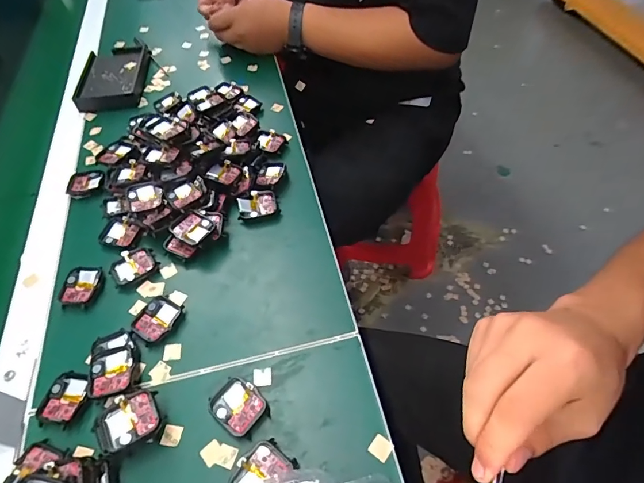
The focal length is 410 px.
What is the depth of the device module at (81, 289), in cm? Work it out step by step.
Edges: (61, 287), (103, 287)
Actual size ~ 4.3 cm
Apparent size = 103 - 61 = 42 px
Depth = focal length * actual size / apparent size = 410 * 4.3 / 42 = 42.0 cm
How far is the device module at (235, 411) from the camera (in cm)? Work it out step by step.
Edges: (255, 386), (220, 424)
Actual size ~ 4.4 cm
Apparent size = sqrt((255 - 220)**2 + (424 - 386)**2) = 52 px
Depth = focal length * actual size / apparent size = 410 * 4.4 / 52 = 34.7 cm
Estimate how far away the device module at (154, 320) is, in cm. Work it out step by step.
Edges: (172, 301), (141, 339)
Actual size ~ 4.8 cm
Apparent size = sqrt((172 - 141)**2 + (339 - 301)**2) = 49 px
Depth = focal length * actual size / apparent size = 410 * 4.8 / 49 = 40.2 cm
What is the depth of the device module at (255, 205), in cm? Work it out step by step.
Edges: (237, 205), (278, 205)
Actual size ~ 4.7 cm
Apparent size = 278 - 237 = 41 px
Depth = focal length * actual size / apparent size = 410 * 4.7 / 41 = 47.0 cm
